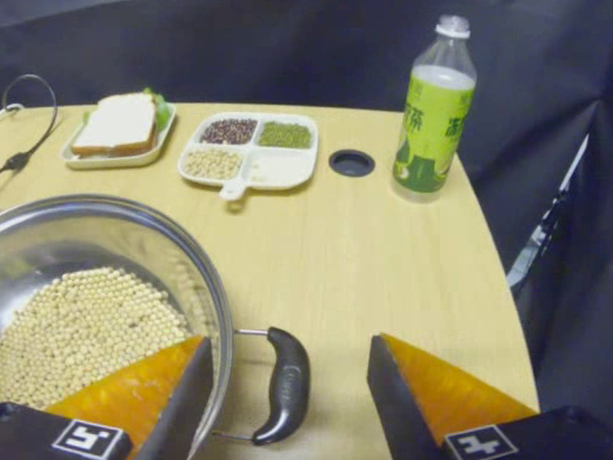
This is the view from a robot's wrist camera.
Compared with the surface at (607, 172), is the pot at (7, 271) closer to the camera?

yes

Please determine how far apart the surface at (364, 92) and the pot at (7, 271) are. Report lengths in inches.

24.9

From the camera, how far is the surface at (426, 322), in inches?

11.5

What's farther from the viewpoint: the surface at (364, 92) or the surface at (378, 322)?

surface at (364, 92)

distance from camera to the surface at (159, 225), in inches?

10.3

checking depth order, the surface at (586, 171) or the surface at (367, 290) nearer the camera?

surface at (367, 290)

